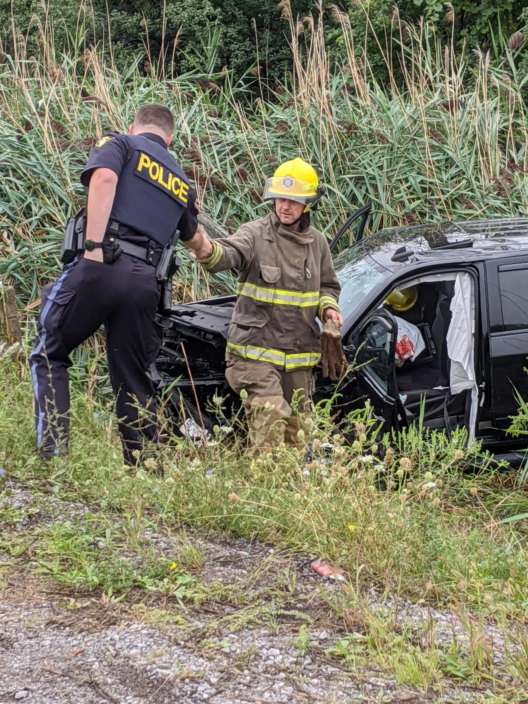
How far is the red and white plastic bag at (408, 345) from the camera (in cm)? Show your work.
Edge pixels: (399, 316), (398, 367)
Physical size ≈ 33.6 cm
Size in the image = √((399 − 398)² + (367 − 316)²) = 51 px
Focal length ≈ 750 px
Depth = focal length × physical size / size in the image = 750 × 33.6 / 51 = 494.1 cm
